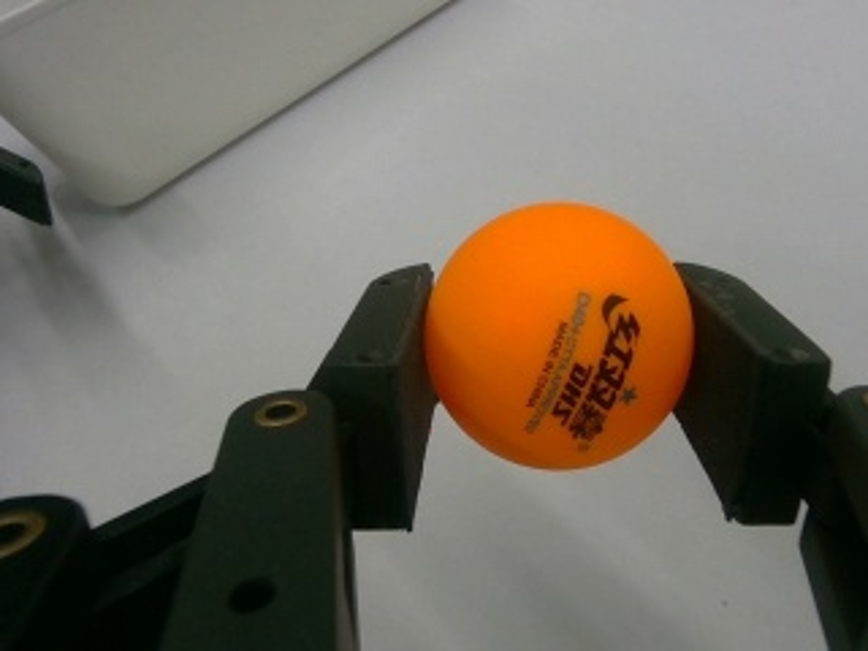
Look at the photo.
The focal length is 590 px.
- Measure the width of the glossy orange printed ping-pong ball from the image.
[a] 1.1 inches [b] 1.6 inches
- [b] 1.6 inches
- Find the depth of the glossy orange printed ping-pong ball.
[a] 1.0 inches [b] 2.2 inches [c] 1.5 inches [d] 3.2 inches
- [d] 3.2 inches
